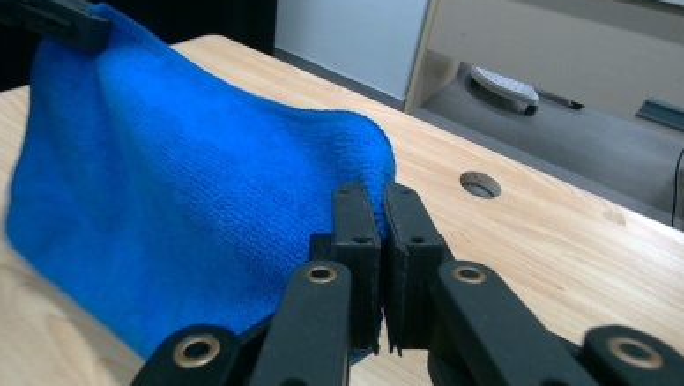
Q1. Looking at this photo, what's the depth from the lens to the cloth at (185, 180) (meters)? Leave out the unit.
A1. 0.165

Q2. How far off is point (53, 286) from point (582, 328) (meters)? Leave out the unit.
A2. 0.432

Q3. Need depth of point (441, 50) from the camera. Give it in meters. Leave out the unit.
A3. 1.536

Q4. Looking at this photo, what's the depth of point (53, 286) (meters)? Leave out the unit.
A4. 0.293

